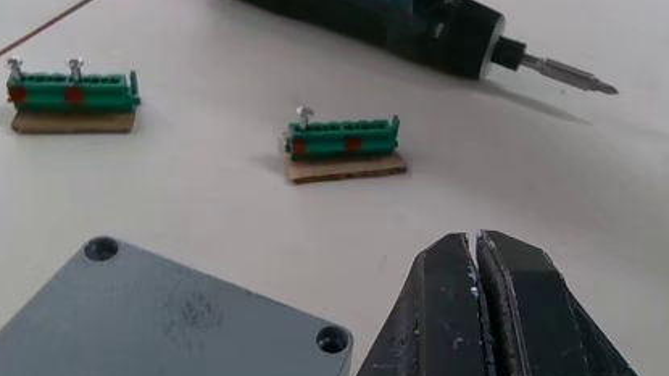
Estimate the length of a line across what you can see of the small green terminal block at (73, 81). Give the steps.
Physical size ≈ 2.1 cm
Edges: (73, 58), (73, 112)
Size in the image = 112 - 58 = 54 px
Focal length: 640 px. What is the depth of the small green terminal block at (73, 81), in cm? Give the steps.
Distance from the camera = focal length · physical size / size in the image = 640 · 2.1 / 54 = 24.9 cm
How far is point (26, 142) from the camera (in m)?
0.247
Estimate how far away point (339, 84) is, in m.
0.312
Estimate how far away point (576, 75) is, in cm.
33.3
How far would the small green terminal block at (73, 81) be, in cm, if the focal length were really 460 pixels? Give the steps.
Distance from the camera = focal length · physical size / size in the image = 460 · 2.1 / 54 = 17.9 cm
